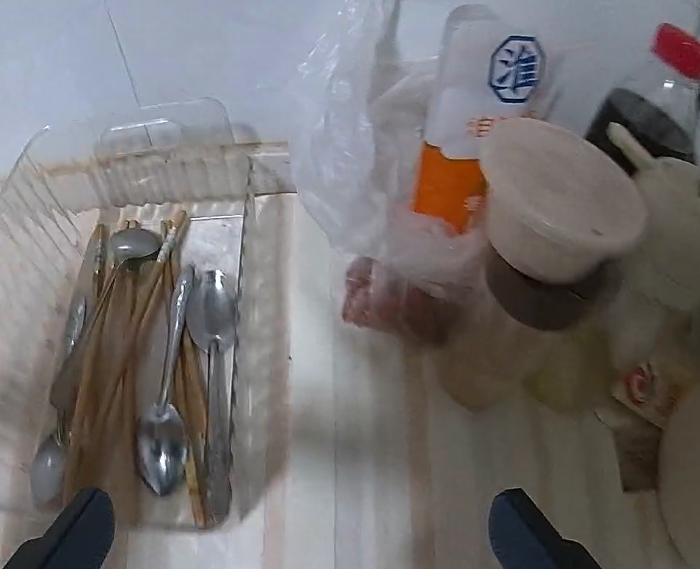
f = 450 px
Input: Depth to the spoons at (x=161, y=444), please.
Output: It's roughly 23.7 centimetres from the lens.
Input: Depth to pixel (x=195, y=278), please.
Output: It's roughly 31.1 centimetres from the lens.
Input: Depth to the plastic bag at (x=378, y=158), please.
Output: It's roughly 22.9 centimetres from the lens.
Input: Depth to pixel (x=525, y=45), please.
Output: It's roughly 21.1 centimetres from the lens.
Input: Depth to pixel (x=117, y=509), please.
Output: It's roughly 21.7 centimetres from the lens.
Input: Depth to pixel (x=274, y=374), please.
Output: It's roughly 27.6 centimetres from the lens.
